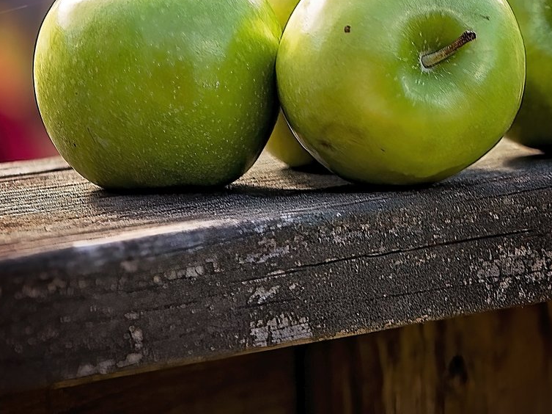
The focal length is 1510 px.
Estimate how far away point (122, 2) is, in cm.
45.5
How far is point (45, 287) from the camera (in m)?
0.37
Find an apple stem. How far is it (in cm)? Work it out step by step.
Location: (447, 49)
Edges: (422, 65), (475, 32)
Apparent size = √((475 - 422)² + (65 - 32)²) = 62 px
Real size ≈ 1.8 cm
Depth = focal length · real size / apparent size = 1510 · 1.8 / 62 = 43.8 cm
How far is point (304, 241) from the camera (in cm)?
40.1
